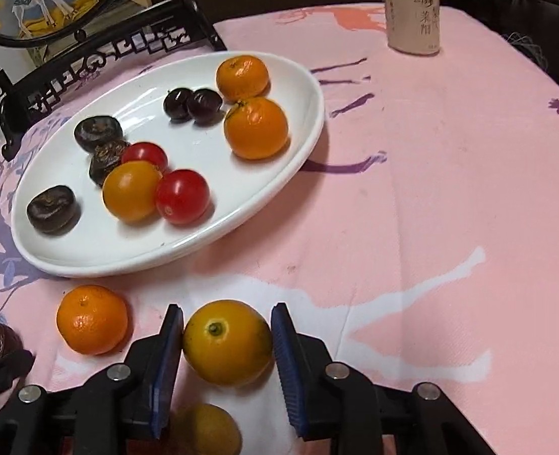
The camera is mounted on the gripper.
Query: Is it the case that the smooth yellow-orange fruit at [227, 342] lies farther from the camera than the glazed white oval plate at [285, 168]? Write 1 for yes and 0 for no.
Result: 0
Query: Verify: the smaller yellow fruit at [208, 432] has smaller depth from the camera than the cloth at [436, 233]. Write 1 for yes and 0 for no.
Result: 1
Query: Need depth of the pale can at [411, 12] from the camera. (Unit: mm) Roughly is fine. Just the number.
Result: 247
Query: Is it more than 90 mm from the camera to the pebbly mandarin at [92, 319]? Write 1 for yes and 0 for no.
Result: 1
Query: Is the surface at [460, 60] at a shallower depth than the surface at [271, 49]? Write 1 for yes and 0 for no.
Result: 1
